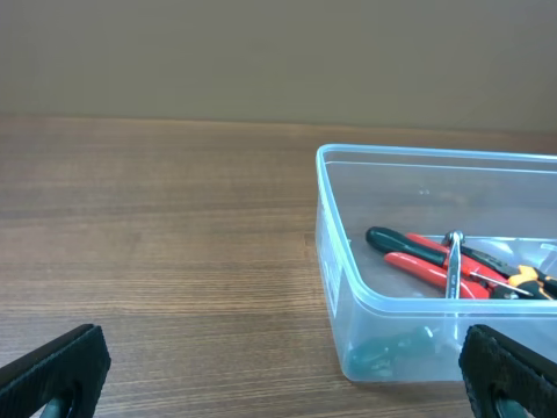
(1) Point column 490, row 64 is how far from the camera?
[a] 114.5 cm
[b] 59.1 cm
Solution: [b] 59.1 cm
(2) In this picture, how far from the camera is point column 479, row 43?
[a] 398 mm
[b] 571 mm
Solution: [b] 571 mm
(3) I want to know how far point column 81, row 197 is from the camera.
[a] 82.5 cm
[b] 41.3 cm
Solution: [b] 41.3 cm
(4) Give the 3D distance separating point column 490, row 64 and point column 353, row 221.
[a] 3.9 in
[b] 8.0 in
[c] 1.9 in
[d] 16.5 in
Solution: [d] 16.5 in
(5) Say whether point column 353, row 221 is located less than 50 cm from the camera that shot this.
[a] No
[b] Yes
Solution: [b] Yes
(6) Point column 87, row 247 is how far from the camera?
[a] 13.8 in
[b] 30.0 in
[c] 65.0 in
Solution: [a] 13.8 in
